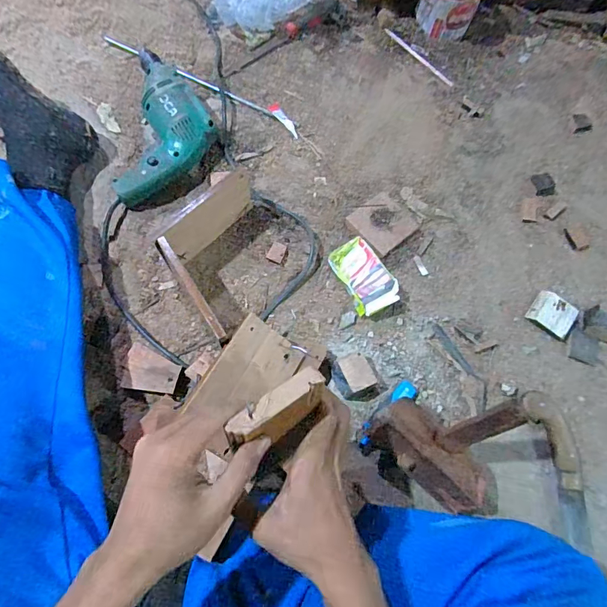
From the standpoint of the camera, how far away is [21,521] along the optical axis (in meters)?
0.37

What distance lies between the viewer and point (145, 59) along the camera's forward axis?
671 millimetres

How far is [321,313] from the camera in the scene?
56.6cm

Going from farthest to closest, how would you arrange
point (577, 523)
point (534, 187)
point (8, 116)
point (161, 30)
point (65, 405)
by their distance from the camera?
point (161, 30) → point (534, 187) → point (8, 116) → point (577, 523) → point (65, 405)

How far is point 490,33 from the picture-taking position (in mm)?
820

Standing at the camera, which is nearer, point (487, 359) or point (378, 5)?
point (487, 359)

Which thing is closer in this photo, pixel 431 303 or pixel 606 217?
pixel 431 303

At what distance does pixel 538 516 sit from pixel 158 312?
1.737ft

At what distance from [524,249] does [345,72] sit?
0.44 metres

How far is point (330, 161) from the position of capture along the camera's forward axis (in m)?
0.66

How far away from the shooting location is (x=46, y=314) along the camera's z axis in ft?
1.56

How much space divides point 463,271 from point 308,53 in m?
0.48

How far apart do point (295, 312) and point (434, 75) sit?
520 mm

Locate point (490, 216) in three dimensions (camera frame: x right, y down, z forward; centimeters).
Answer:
(28.9, -13.4, 65.3)

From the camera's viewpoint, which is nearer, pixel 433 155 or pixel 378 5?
pixel 433 155

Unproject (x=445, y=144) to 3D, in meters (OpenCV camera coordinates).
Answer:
(0.234, -0.262, 0.698)

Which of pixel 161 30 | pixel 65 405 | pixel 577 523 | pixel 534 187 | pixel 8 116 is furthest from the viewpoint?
pixel 161 30

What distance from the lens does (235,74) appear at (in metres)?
0.73

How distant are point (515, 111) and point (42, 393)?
844 millimetres

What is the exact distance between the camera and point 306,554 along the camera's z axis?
0.32m

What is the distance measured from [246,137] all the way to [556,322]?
533mm

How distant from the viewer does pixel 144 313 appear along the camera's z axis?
0.56 metres

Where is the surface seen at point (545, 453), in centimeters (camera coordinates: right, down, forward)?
(29.8, 18.4, 52.0)
